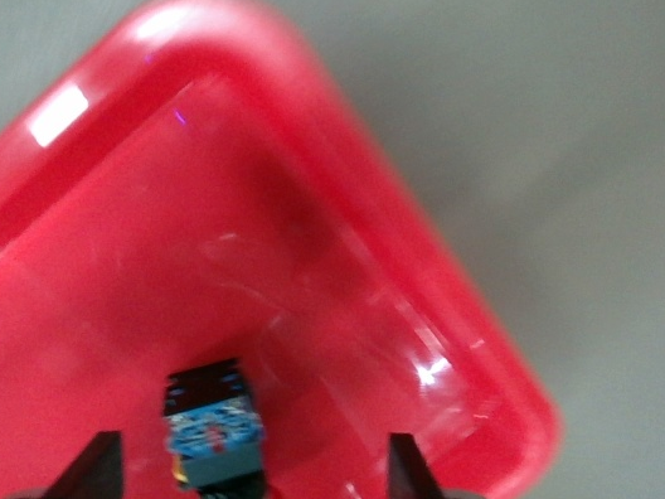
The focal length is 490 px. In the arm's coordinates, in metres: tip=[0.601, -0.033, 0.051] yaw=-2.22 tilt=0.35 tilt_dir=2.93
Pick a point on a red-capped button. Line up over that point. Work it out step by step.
Red-capped button: at (213, 440)
Going straight down, the gripper lands at: (243, 353)
Error right in the picture ≈ -0.016 m
Error up in the picture ≈ -0.022 m
Picture right, in the arm's axes = (cos(yaw), sin(yaw)) = (cos(-2.22), sin(-2.22)) = (-0.605, -0.797)
Picture up, in the arm's axes = (-sin(yaw), cos(yaw)) = (0.797, -0.605)
Move = error right × picture right + error up × picture up = -0.016 × (-0.605, -0.797) + (-0.022) × (0.797, -0.605) = (-0.008, 0.026) m
Goal = tip + move = (0.601, -0.033) + (-0.008, 0.026) = (0.593, -0.007) m
Length of the move = √((-0.008)² + 0.026²) = 0.027 m
Lined up before moving (within 0.02 m)? 0.027 ≥ 0.02, so no
